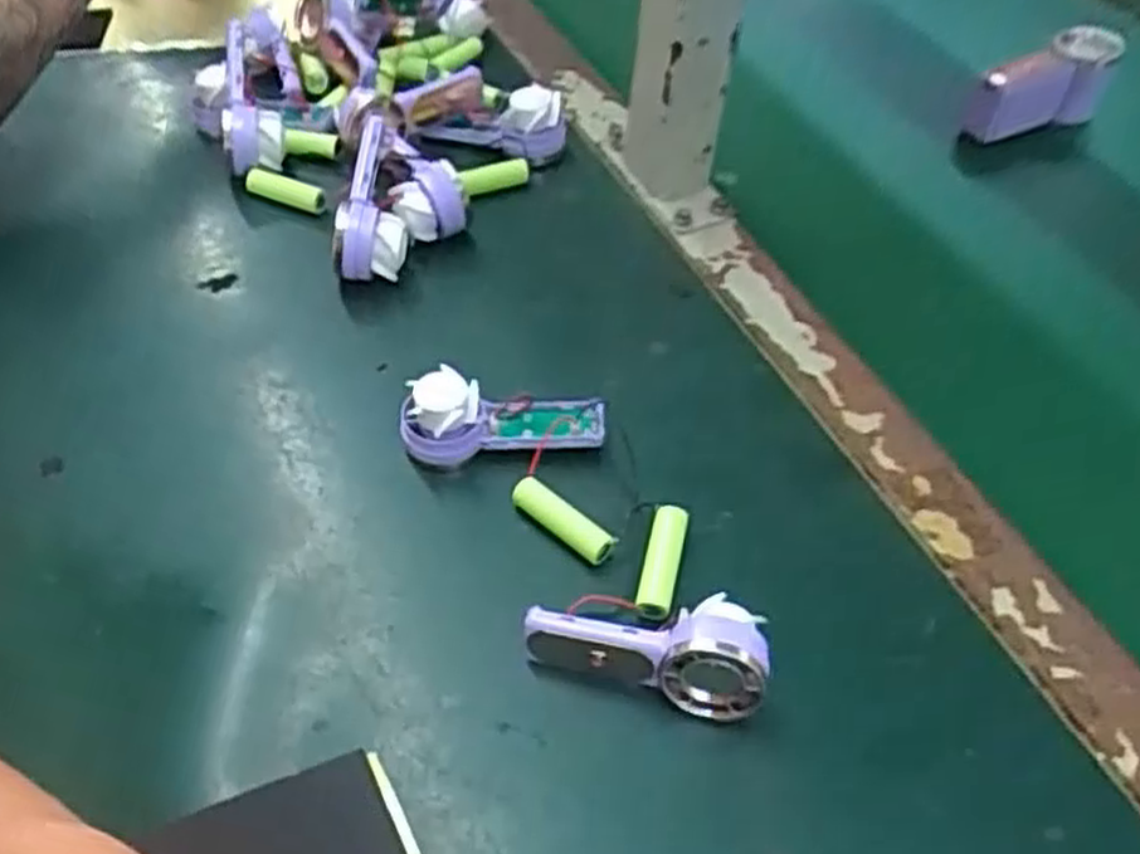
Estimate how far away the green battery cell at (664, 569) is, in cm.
42.6
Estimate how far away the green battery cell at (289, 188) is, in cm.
61.2
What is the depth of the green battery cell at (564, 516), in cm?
44.4
